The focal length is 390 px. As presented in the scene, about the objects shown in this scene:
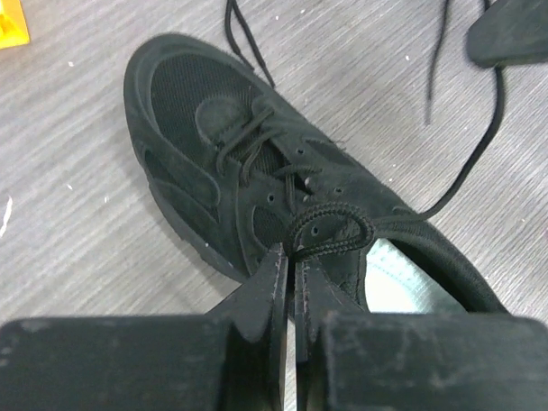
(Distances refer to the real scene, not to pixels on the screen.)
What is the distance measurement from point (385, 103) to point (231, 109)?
14.2 centimetres

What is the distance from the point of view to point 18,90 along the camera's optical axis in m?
0.274

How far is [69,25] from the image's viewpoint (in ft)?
0.936

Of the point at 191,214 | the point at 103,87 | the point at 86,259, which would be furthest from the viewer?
the point at 103,87

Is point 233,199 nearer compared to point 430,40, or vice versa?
point 233,199

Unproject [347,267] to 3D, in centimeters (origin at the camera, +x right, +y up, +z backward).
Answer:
(3.3, -2.7, -17.2)

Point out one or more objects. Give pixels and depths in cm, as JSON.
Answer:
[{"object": "tongue", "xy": [221, 120], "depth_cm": 21.2}]

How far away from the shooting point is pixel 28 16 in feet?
0.932

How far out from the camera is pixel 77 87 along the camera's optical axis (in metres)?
0.278

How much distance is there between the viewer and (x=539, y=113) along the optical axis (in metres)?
0.310

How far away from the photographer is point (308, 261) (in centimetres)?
12.2

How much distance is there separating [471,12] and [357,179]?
24.0 cm

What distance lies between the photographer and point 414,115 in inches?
11.77

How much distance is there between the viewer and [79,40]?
0.284 m

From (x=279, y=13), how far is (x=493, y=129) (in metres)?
0.194

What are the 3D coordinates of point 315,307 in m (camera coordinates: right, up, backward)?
(0.009, -0.022, -0.084)

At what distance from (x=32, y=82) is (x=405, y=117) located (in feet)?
0.884

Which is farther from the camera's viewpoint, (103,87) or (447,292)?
(103,87)
